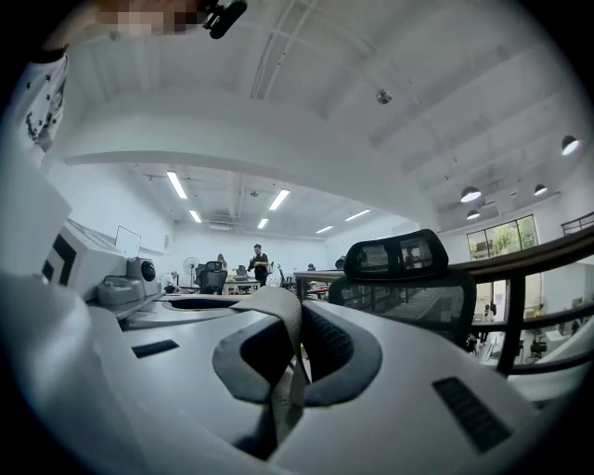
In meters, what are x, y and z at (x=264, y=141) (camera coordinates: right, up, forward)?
(-0.468, 1.148, 1.553)

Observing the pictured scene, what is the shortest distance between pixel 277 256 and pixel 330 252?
7.056ft

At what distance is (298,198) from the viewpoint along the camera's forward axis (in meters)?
4.60

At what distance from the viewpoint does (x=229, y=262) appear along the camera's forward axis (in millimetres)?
5177

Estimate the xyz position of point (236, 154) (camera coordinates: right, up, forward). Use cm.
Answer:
(-72.2, 87.0, 135.9)

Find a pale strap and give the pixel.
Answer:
(291, 313)

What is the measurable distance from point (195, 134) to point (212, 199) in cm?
346.1

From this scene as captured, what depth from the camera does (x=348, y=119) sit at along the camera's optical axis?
6.860 feet

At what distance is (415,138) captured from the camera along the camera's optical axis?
2213mm

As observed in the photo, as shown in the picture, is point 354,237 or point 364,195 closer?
point 364,195

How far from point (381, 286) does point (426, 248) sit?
0.20 m

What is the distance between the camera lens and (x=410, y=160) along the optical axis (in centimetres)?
278.5

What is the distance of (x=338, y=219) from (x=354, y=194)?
3208 mm

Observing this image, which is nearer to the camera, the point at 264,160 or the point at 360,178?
the point at 264,160

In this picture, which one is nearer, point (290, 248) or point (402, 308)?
point (402, 308)

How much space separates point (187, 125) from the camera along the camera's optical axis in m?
1.13

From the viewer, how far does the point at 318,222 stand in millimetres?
5523

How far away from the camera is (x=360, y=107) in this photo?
1.85 m
